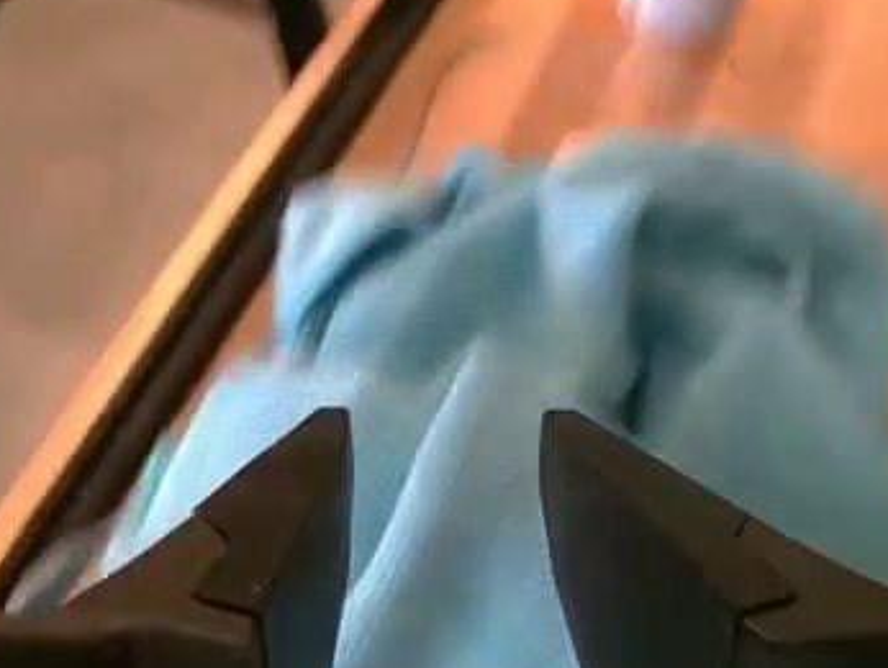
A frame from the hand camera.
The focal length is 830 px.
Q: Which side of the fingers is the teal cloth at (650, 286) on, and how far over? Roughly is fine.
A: Approximately 6 centimetres to the right.
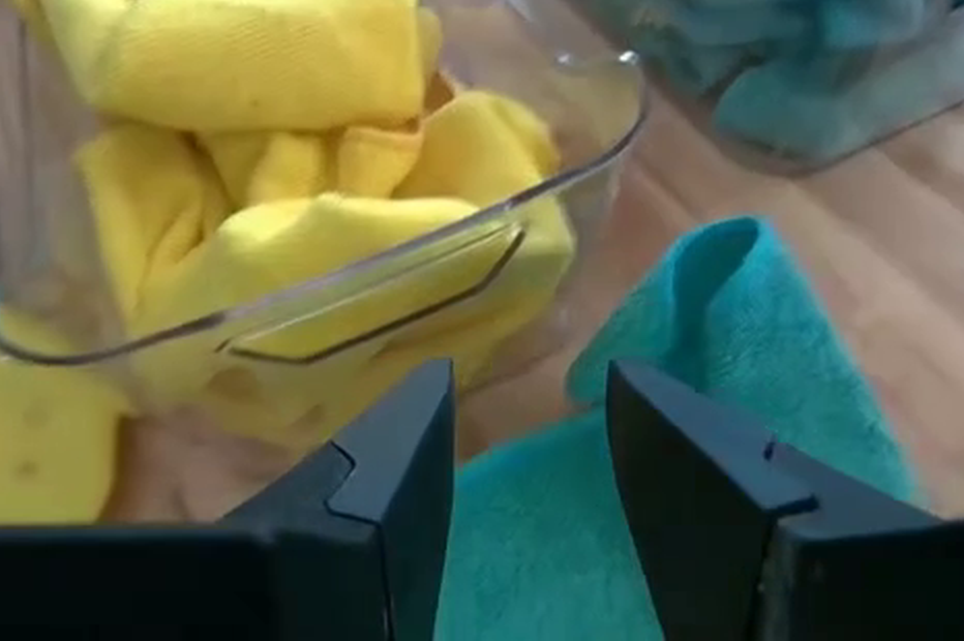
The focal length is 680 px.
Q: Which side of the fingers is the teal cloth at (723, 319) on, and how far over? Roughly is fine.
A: Approximately 6 centimetres to the right.
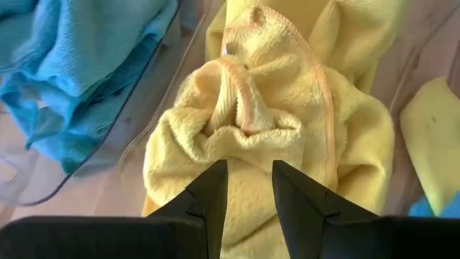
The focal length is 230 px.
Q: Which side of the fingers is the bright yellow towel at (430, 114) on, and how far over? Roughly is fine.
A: Approximately 19 centimetres to the right.
